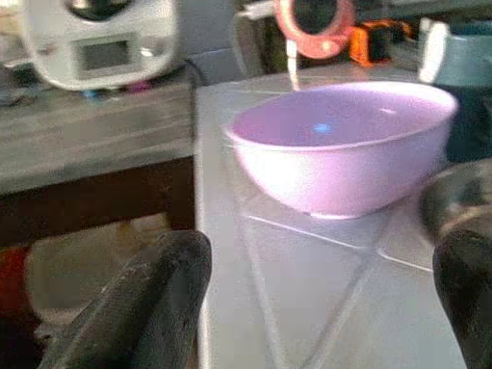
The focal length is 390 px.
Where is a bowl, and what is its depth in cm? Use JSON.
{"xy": [337, 151], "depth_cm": 18.8}
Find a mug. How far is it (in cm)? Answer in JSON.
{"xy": [480, 62], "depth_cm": 24.4}
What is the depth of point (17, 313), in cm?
90.1
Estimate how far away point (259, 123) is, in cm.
27.1
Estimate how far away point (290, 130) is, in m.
0.286
